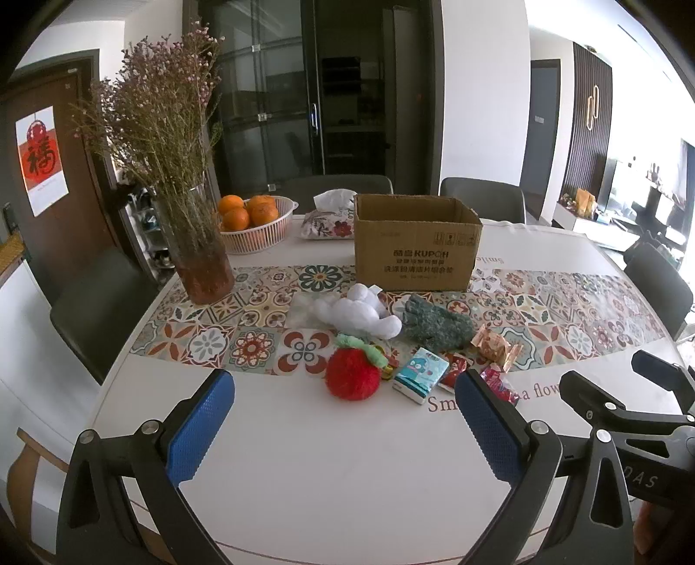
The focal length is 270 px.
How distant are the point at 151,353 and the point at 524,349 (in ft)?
2.310

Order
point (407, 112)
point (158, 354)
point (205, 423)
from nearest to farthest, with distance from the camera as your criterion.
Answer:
point (205, 423) → point (158, 354) → point (407, 112)

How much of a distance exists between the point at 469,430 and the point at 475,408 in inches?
10.96

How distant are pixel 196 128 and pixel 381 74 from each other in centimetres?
158.0

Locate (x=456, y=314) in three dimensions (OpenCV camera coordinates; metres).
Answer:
(0.196, 0.033, 0.437)

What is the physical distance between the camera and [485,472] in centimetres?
25.4

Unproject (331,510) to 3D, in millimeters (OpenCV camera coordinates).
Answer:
(-15, 252, 239)

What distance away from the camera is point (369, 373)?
33.5 cm

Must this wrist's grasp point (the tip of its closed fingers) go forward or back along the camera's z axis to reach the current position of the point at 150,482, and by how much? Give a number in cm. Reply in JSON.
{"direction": "back", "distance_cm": 8.7}

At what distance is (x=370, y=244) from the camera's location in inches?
18.05

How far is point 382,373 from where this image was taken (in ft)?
1.236

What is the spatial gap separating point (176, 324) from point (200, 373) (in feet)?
0.508

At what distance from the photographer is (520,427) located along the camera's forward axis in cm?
6.7

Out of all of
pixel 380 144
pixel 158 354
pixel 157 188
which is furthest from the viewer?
pixel 380 144

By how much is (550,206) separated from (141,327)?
3.555 m

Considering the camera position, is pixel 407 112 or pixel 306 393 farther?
pixel 407 112

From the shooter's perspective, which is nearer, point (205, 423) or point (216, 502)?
point (205, 423)

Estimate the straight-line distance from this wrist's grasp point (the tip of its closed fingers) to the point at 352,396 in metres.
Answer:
0.226

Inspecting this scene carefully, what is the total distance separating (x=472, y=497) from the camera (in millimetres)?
231

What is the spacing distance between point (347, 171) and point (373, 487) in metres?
1.898

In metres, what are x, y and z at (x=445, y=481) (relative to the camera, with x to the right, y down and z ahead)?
(0.125, 0.230, 0.255)

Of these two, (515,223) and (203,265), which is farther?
(515,223)

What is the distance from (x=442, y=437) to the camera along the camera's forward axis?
303 millimetres

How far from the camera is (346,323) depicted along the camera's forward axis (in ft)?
1.371

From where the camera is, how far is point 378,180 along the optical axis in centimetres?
79.7

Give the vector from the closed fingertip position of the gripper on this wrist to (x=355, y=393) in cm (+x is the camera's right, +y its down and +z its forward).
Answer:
(1.5, 9.1, 19.9)

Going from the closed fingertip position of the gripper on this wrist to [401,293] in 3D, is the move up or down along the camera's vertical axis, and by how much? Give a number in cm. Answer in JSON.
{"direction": "up", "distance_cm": 3.9}
